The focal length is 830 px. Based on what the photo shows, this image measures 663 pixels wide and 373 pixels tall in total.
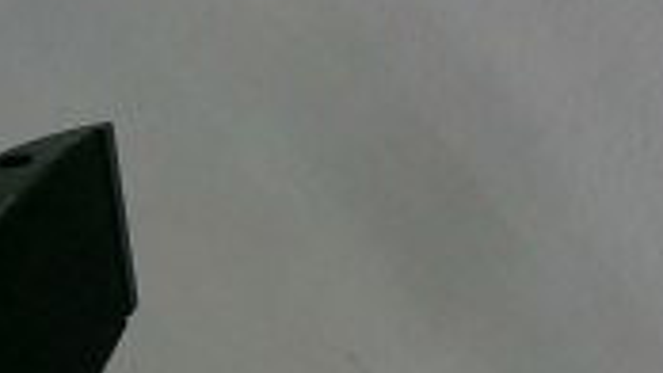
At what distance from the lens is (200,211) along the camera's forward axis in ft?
0.634

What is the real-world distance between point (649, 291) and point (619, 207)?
2.1 centimetres

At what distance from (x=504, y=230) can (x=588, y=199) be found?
21mm

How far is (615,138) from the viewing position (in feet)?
0.611

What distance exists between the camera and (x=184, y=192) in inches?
7.58

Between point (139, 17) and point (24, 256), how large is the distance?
4.59 inches

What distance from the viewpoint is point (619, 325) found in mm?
192

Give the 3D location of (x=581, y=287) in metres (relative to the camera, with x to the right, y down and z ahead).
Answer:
(0.059, 0.024, 0.192)

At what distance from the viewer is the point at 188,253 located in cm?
19.5

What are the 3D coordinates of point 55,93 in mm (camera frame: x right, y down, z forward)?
(-61, -21, 191)

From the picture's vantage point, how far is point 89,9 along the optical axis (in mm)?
188

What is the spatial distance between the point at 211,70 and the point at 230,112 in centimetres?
1.0

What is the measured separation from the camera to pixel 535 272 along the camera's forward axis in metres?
0.191

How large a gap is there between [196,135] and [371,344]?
0.062 meters

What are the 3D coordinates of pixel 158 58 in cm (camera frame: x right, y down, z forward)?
(-3.8, -2.9, 18.9)

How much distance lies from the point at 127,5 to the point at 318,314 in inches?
3.21

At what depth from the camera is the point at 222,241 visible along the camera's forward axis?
0.636 ft

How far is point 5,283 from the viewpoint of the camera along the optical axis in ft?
0.256
